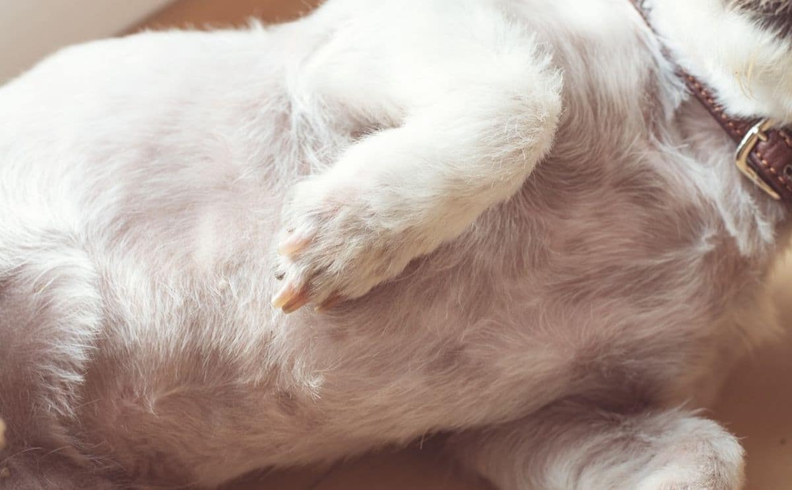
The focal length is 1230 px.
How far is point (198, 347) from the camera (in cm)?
39.6
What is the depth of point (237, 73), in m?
0.44
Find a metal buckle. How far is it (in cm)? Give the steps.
Pixel: (748, 149)
Opposite edges: (753, 126), (759, 188)
Apparent span = √((759 - 753)² + (188 - 126)²) = 62 px
True span ≈ 2.1 cm
Depth = focal length × true span / apparent span = 1230 × 2.1 / 62 = 41.7 cm
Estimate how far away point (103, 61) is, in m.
0.44
